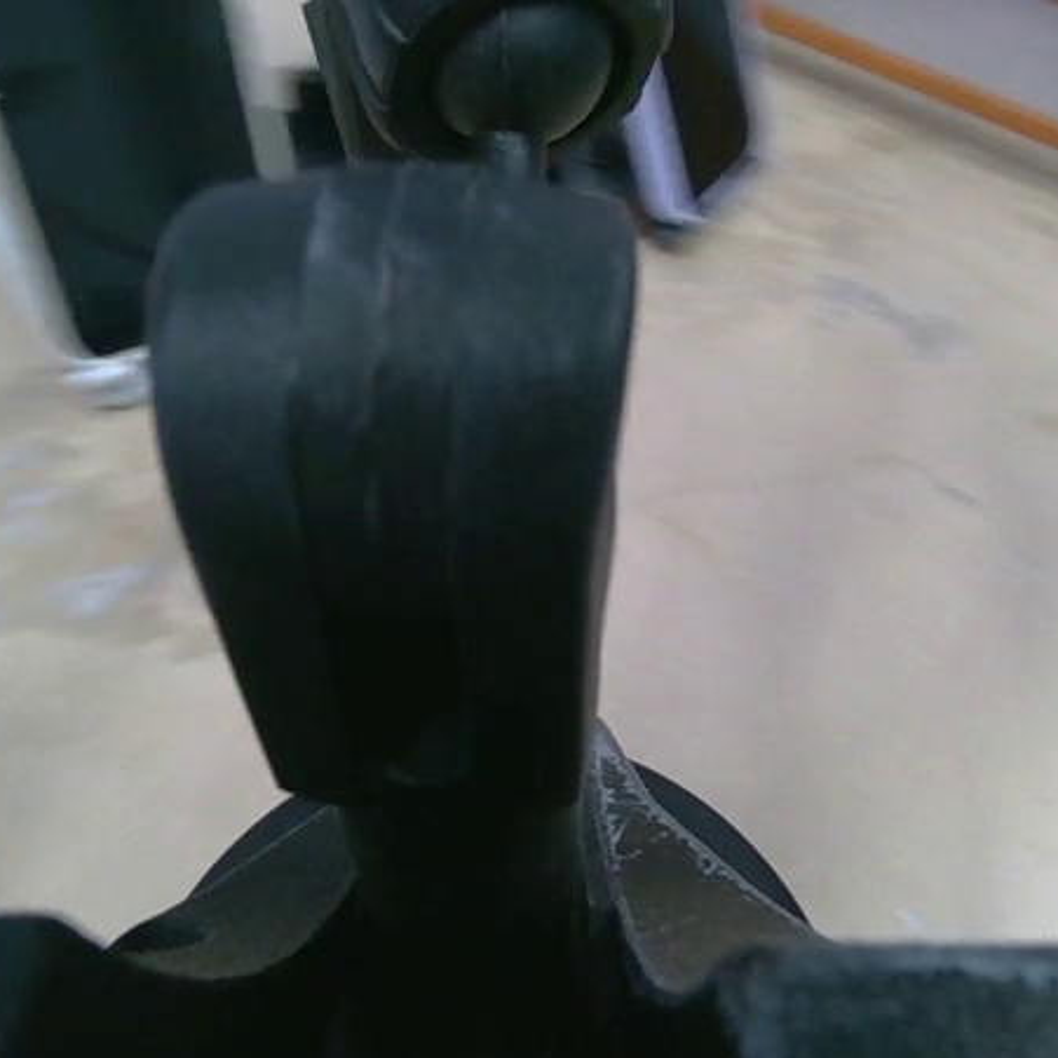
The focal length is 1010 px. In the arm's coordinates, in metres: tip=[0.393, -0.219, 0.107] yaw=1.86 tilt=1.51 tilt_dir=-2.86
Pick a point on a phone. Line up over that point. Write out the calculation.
Phone: pixel (693, 123)
Where the gripper would land: (477, 954)
Error right in the picture ≈ 0.065 m
Error up in the picture ≈ 0.310 m
Picture right, in the arm's axes = (cos(yaw), sin(yaw)) = (cos(1.86), sin(1.86)) = (-0.285, 0.958)
Picture up, in the arm's axes = (-sin(yaw), cos(yaw)) = (-0.958, -0.285)
Move = error right × picture right + error up × picture up = 0.065 × (-0.285, 0.958) + 0.310 × (-0.958, -0.285) = (-0.316, -0.026) m
New position = tip + move = (0.393, -0.219) + (-0.316, -0.026) = (0.077, -0.245) m
Length of the move = √((-0.316)² + (-0.026)²) = 0.317 m
Lined up already (within 0.02 m)? 0.317 ≥ 0.02, so no
